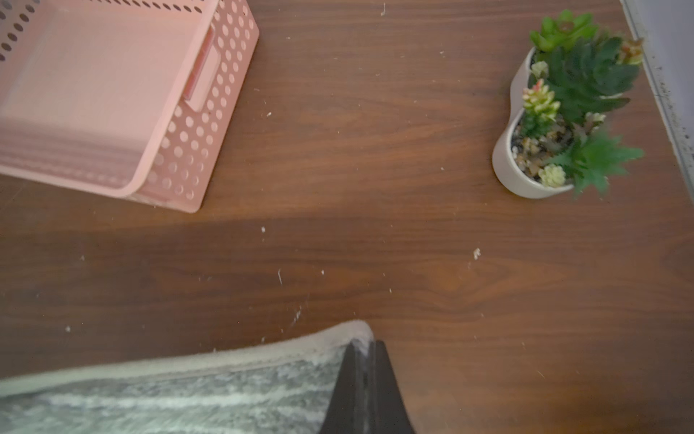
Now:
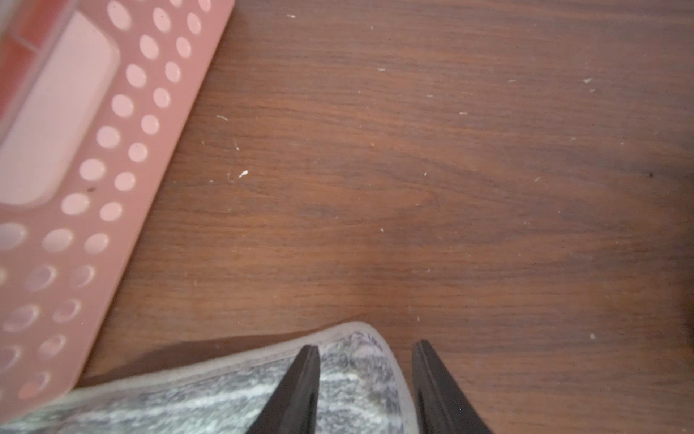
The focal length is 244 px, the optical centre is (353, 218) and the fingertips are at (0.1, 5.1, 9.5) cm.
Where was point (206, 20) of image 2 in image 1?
[251, 34]
